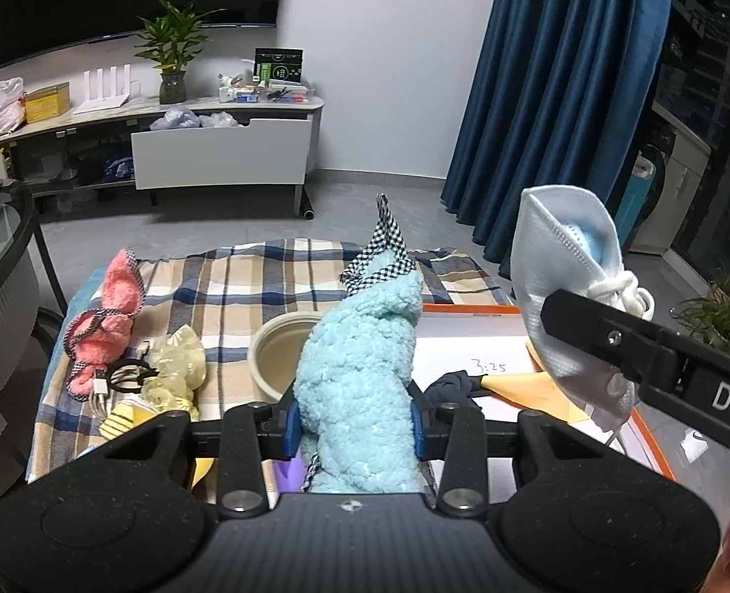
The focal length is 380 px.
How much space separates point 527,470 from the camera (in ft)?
0.244

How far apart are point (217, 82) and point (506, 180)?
119.6cm

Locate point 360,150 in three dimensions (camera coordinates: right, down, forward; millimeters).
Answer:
(-16, -685, 1671)

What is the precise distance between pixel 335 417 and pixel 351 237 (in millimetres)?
1289

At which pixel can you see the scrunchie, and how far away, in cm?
(178,367), 27.4 cm

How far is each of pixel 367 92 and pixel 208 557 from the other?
1.718 m

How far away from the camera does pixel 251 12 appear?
3.558 feet

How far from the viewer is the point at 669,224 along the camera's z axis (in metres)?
1.881

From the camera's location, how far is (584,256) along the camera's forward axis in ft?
0.385

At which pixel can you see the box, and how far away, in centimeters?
(477, 362), 40.5 centimeters

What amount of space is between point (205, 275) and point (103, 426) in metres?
0.249

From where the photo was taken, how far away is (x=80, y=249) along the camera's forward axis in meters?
1.052

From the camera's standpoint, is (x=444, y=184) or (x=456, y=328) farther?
(x=444, y=184)

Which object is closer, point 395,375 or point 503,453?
point 503,453

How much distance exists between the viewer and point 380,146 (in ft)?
5.517

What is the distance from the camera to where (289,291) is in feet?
1.512

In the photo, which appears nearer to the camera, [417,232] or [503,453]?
[503,453]

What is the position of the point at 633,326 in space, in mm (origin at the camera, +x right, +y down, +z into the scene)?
(81, 9, 92)

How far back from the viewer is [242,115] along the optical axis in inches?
43.06

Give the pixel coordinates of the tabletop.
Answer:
(235, 287)

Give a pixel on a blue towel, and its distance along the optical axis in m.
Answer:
[361, 362], 0.121 m

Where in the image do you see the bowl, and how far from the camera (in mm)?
(283, 357), 281 mm
